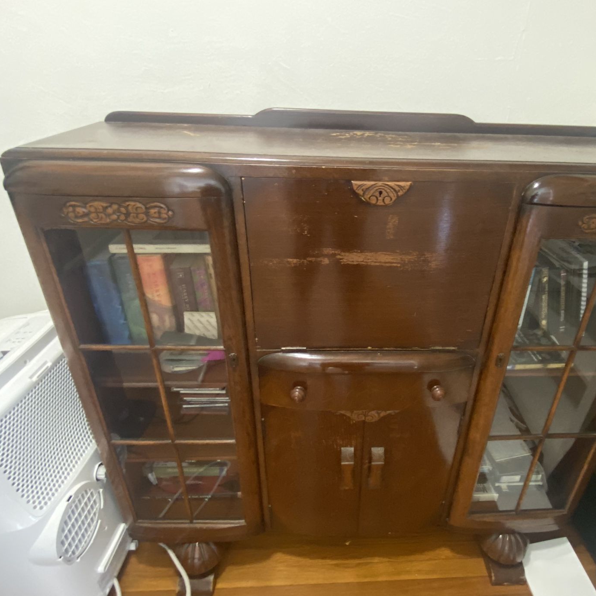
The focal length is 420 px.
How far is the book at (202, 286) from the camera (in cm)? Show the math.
Opposite edges: (196, 255), (208, 311)
True size ≈ 10.7 cm
Size in the image = √((208 − 196)² + (311 − 255)²) = 57 px
Distance = focal length × true size ÷ size in the image = 420 × 10.7 ÷ 57 = 78.8 cm
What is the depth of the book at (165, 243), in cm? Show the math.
Opposite edges: (109, 242), (209, 242)
True size ≈ 17.2 cm
Size in the image = 209 − 109 = 100 px
Distance = focal length × true size ÷ size in the image = 420 × 17.2 ÷ 100 = 72.2 cm
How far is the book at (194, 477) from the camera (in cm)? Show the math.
Opposite edges: (148, 480), (237, 477)
True size ≈ 21.4 cm
Size in the image = √((237 − 148)² + (480 − 477)²) = 89 px
Distance = focal length × true size ÷ size in the image = 420 × 21.4 ÷ 89 = 101.0 cm
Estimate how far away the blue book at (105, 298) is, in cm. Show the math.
Opposite edges: (96, 255), (119, 345)
True size ≈ 17.8 cm
Size in the image = √((119 − 96)² + (345 − 255)²) = 93 px
Distance = focal length × true size ÷ size in the image = 420 × 17.8 ÷ 93 = 80.4 cm
